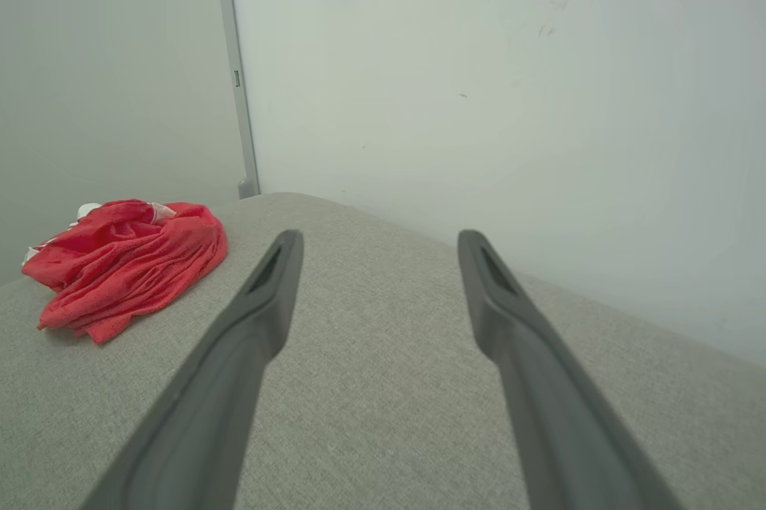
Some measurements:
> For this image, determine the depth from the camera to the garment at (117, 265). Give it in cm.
roughly 35.2 centimeters
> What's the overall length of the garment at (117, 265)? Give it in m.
roughly 0.196 meters
